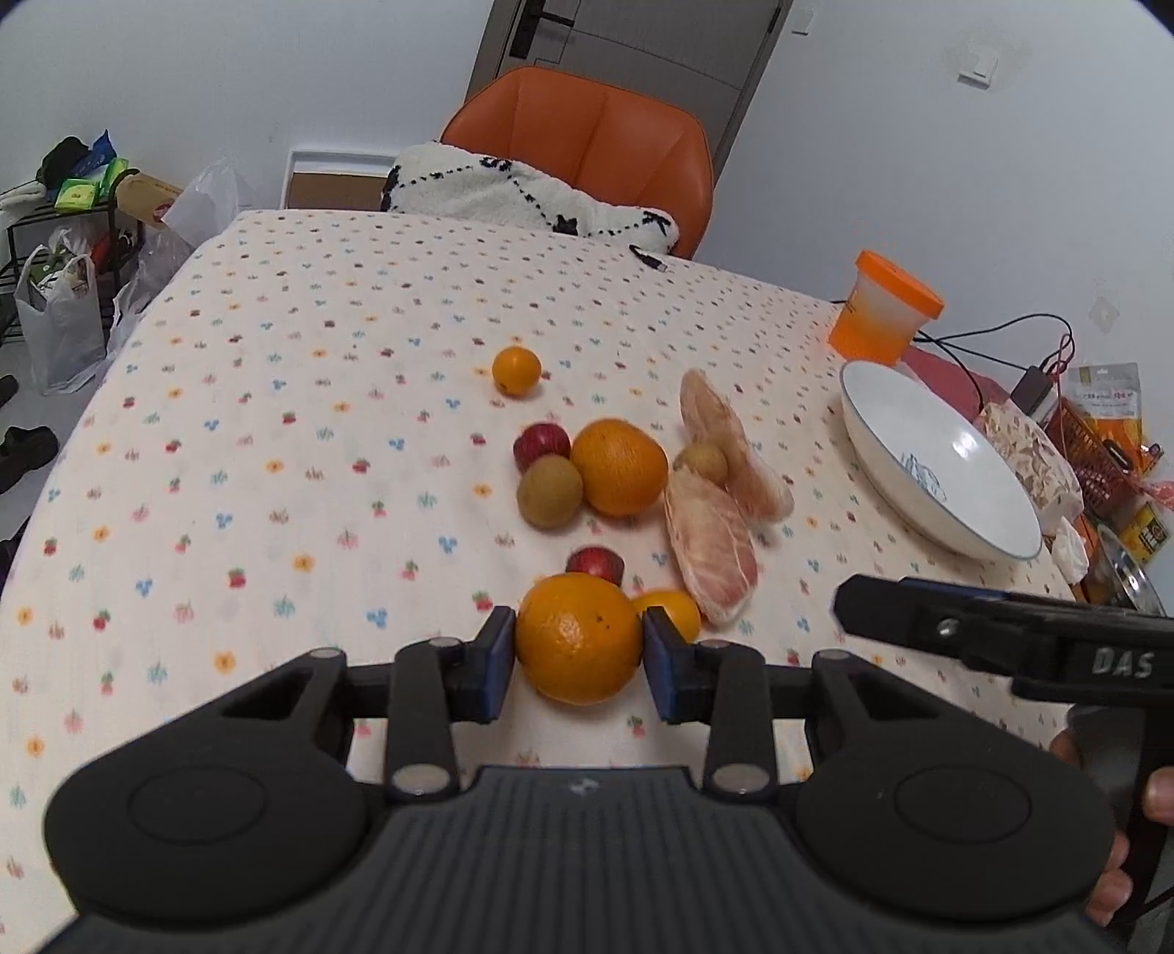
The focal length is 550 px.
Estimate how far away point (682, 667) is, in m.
0.111
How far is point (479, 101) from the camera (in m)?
0.756
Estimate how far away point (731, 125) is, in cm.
150.7
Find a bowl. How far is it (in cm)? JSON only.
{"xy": [923, 455], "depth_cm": 39.0}
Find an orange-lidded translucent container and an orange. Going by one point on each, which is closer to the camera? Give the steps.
Orange-lidded translucent container: at (886, 310), depth ~ 45.4 cm
Orange: at (577, 637), depth ~ 13.8 cm
Compare the depths: 13.8 < 45.4
Answer: orange
